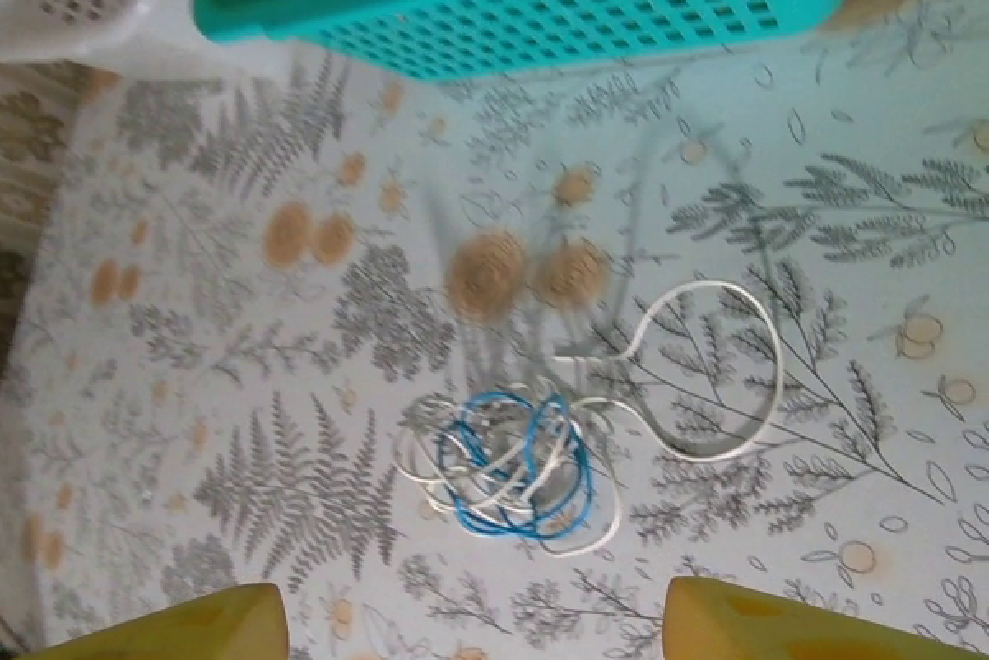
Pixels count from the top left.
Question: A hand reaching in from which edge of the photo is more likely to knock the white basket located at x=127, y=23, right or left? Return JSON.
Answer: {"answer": "left"}

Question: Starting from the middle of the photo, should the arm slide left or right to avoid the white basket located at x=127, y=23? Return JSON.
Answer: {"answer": "right"}

